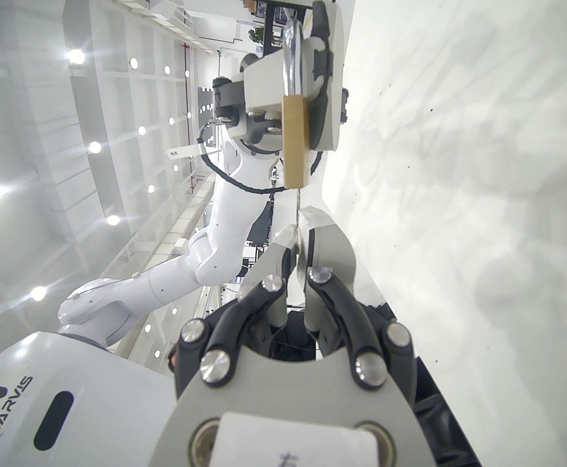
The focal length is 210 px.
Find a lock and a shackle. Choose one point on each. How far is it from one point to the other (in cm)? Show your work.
Lock: pixel (294, 142), depth ≈ 8.7 cm
Shackle: pixel (290, 45), depth ≈ 7.6 cm
Gap across the image ≈ 3.2 cm
Depth gap = 8.7 - 7.6 = 1.1 cm
Straight-line distance = √(gap across the image² + depth gap²) = √(3.2² + 1.1²) = 3.4 cm
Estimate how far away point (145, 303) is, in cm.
43.2
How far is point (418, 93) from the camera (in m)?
0.23
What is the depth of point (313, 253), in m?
0.10
